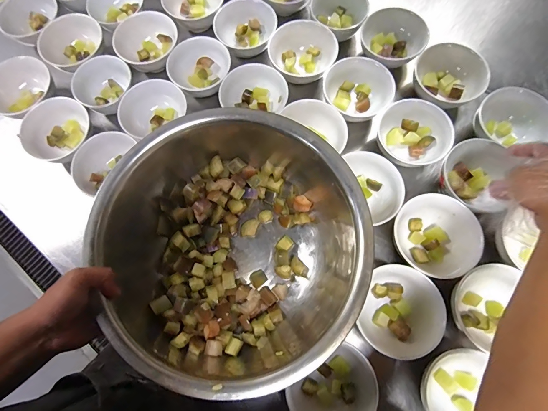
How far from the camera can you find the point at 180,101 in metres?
0.566

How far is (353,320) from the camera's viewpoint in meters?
0.342

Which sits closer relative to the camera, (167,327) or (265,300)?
(167,327)

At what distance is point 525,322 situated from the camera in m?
0.306

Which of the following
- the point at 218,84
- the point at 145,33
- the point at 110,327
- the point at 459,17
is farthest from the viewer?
the point at 459,17

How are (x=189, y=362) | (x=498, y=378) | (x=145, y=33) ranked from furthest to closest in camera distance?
1. (x=145, y=33)
2. (x=189, y=362)
3. (x=498, y=378)

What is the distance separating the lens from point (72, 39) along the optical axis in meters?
0.597

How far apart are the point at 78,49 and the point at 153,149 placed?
0.395 m

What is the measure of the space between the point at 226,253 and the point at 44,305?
220 millimetres

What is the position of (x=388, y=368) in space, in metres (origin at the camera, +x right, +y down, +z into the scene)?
(0.165, 0.238, 0.473)

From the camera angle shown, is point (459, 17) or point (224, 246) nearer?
point (224, 246)

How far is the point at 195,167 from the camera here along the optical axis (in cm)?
48.4

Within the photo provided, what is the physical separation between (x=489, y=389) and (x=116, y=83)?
2.295 ft

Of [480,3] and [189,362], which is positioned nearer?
[189,362]

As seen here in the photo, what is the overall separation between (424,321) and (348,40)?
0.535 meters

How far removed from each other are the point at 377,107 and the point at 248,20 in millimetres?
308

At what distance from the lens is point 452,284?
48.1 centimetres

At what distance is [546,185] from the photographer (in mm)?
360

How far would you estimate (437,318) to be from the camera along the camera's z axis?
17.57 inches

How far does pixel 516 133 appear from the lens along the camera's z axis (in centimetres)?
56.7

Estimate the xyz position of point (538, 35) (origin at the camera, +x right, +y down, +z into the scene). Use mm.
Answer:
(520, -336, 662)

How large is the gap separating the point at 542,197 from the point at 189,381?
424 millimetres

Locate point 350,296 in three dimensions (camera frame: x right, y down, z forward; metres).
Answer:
(0.083, 0.100, 0.353)
